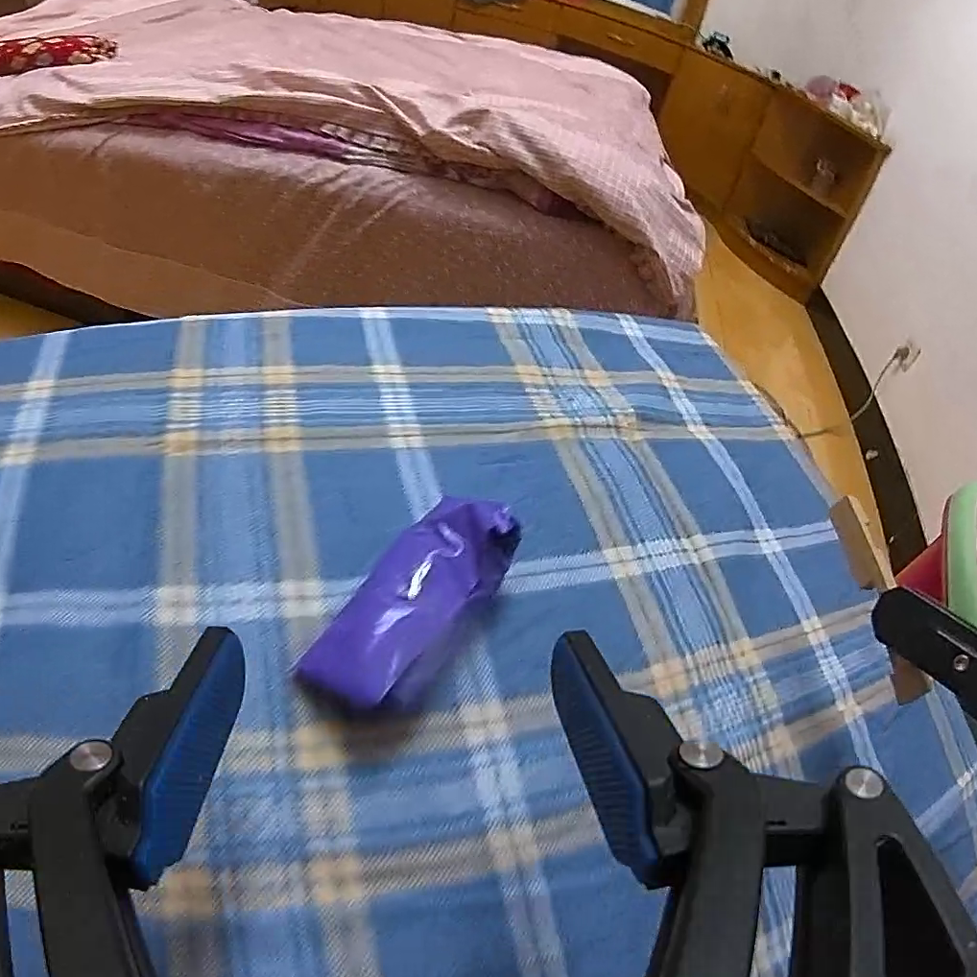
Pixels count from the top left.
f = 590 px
Please tell me how long the purple plastic bag at pixel <446, 563> is.
0.07 meters.
